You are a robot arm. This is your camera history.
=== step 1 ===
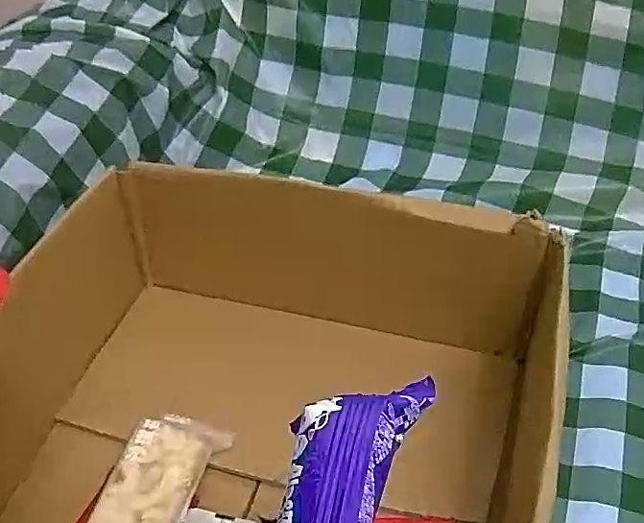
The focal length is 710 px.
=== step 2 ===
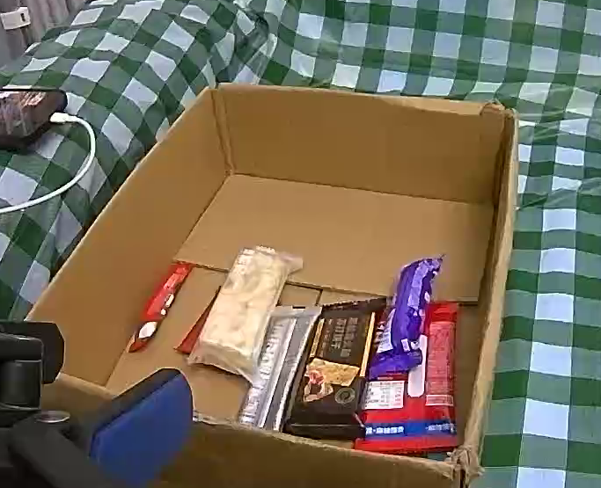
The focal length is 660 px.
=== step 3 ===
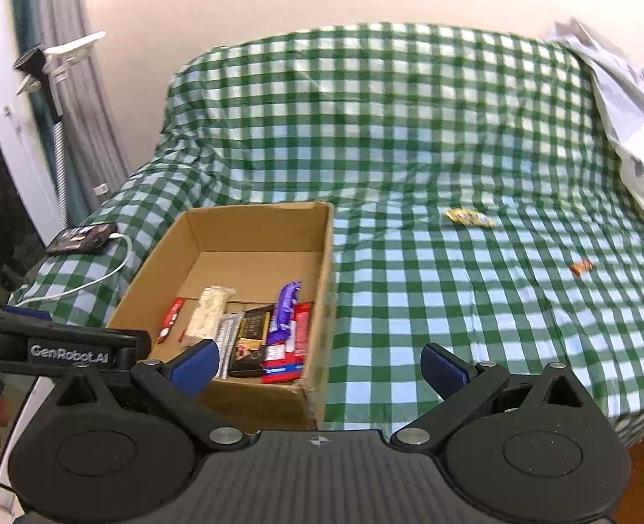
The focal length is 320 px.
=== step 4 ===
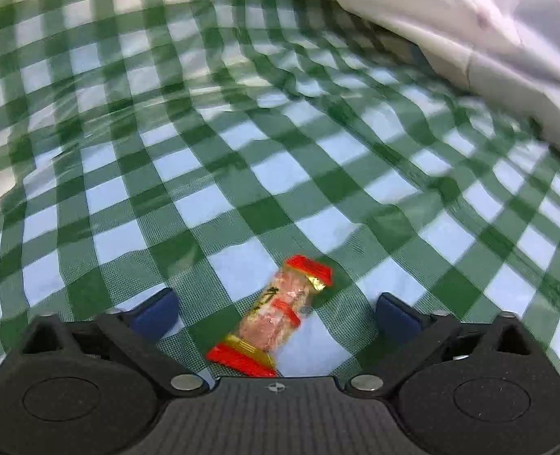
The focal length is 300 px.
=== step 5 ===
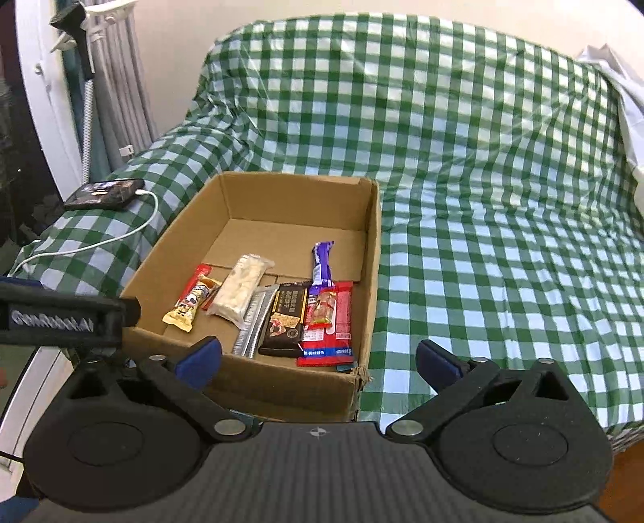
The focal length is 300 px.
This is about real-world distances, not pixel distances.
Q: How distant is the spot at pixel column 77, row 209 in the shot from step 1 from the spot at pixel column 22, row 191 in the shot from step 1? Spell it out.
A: Eight centimetres.
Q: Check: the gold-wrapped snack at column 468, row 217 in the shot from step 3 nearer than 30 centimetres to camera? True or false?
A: False.
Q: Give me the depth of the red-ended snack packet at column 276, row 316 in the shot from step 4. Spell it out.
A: Fourteen centimetres.
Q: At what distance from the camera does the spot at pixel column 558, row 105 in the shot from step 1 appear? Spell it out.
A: Sixty centimetres.
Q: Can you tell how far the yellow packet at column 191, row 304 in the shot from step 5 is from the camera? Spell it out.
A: Thirty-six centimetres.
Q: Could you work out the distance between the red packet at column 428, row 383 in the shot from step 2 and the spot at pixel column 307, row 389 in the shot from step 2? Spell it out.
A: Eight centimetres.
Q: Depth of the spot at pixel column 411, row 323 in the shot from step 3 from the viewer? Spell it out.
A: Forty-six centimetres.
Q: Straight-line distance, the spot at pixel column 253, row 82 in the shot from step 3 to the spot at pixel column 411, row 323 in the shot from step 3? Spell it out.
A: Sixty-six centimetres.
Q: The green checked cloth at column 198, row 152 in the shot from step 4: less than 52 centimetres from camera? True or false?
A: True.
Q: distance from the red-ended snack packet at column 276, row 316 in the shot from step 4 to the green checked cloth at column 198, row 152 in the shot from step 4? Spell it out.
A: Fifteen centimetres.
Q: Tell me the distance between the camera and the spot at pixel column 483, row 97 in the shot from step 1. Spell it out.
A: Sixty-three centimetres.
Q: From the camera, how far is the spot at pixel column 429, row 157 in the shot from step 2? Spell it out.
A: Fifty-six centimetres.
